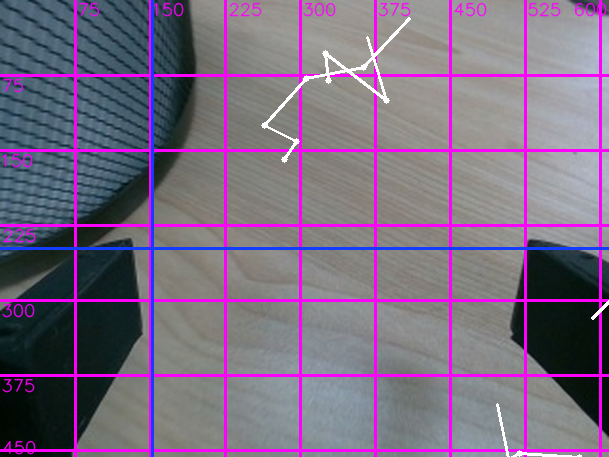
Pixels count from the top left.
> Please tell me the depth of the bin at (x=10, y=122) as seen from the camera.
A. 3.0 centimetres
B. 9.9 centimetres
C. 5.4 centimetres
B
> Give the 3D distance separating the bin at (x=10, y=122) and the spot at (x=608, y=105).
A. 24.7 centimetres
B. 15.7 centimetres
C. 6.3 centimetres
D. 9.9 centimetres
A
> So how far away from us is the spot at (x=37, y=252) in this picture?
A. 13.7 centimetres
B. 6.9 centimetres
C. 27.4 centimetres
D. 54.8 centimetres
A
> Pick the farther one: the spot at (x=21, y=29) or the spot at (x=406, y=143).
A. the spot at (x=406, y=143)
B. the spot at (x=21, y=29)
A
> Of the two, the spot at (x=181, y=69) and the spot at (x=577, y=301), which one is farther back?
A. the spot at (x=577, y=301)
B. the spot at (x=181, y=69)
B
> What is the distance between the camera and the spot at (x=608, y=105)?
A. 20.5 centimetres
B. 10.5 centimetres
A
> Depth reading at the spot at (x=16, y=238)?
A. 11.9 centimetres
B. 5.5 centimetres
A
